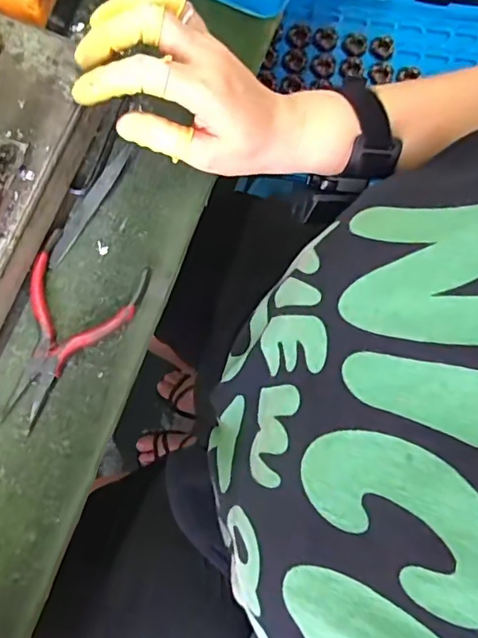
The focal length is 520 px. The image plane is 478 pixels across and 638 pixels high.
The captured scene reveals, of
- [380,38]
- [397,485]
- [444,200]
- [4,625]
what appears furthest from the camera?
[380,38]

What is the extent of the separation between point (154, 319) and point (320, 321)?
0.382 ft

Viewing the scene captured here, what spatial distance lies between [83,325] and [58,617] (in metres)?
0.316

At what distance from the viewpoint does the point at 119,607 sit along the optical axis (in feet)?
1.637

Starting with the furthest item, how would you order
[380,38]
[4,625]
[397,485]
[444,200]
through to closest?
[380,38] > [4,625] > [444,200] > [397,485]

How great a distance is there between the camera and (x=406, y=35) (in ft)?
2.427

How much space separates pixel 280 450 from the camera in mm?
261

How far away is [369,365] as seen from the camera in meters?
0.240

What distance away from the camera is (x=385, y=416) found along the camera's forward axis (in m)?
0.228

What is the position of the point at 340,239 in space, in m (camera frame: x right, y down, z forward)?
(0.051, -0.041, 0.278)

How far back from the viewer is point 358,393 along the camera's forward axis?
240 mm

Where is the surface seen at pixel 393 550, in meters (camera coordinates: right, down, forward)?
(0.057, 0.087, 0.206)

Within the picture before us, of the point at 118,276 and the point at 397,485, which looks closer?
the point at 397,485

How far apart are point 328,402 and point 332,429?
0.013 meters

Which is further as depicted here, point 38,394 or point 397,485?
point 38,394

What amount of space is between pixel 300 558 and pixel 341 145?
258 mm

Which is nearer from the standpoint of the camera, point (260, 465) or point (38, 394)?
point (260, 465)

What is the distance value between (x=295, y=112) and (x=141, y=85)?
10.8 cm

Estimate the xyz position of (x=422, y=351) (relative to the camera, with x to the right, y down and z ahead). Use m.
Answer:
(0.073, 0.013, 0.225)

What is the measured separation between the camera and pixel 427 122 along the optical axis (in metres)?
0.367

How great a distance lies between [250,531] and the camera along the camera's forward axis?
262mm

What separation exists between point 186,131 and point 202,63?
3.9cm

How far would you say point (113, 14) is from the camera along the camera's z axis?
0.290m
